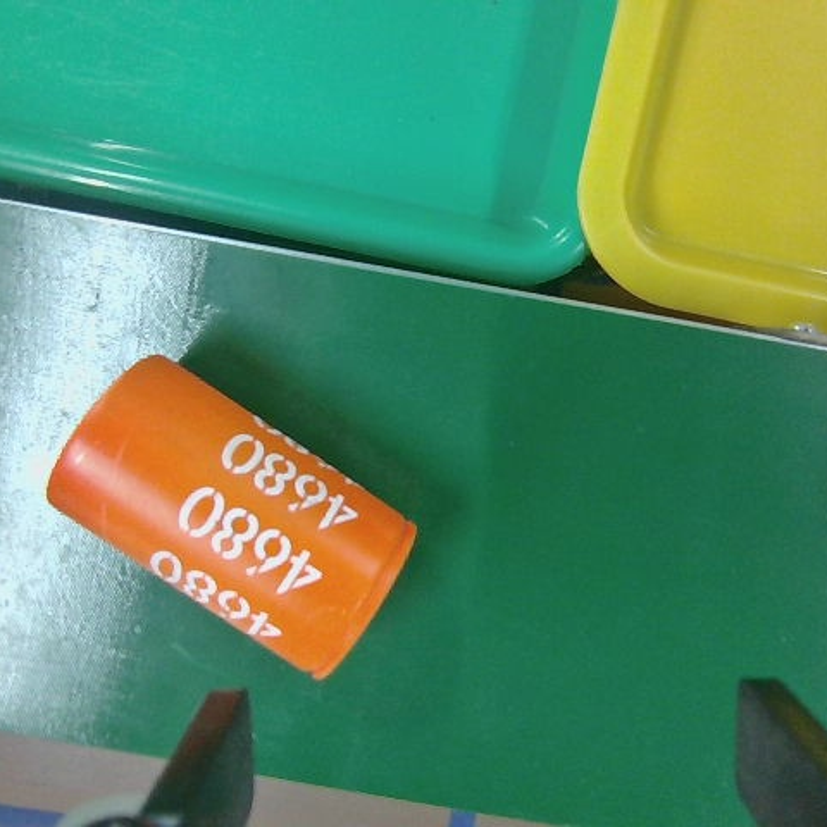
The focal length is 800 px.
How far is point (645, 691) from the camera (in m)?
0.226
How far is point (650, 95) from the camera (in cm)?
25.2
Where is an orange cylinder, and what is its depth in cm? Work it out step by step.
Location: (171, 472)
Edge pixels: (87, 415), (376, 610)
Span in the image = √((376 - 87)² + (610 - 415)²) = 349 px
Physical span ≈ 8.0 cm
Distance = focal length · physical span / span in the image = 800 · 8.0 / 349 = 18.3 cm
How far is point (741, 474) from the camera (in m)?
0.219
